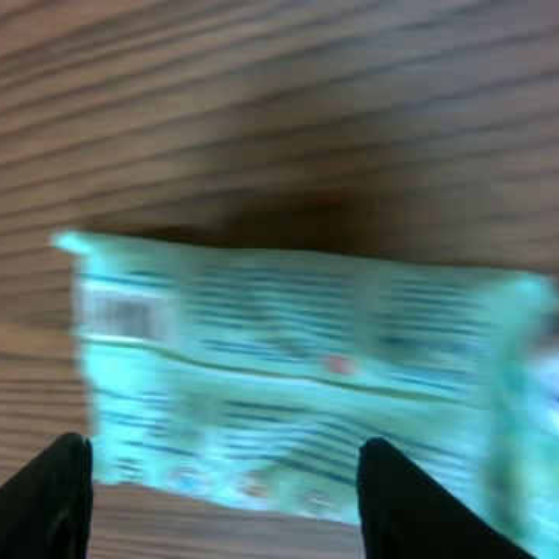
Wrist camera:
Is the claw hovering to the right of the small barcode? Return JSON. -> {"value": true}
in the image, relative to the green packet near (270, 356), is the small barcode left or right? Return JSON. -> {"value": "left"}
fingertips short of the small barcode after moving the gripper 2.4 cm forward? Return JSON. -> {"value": true}
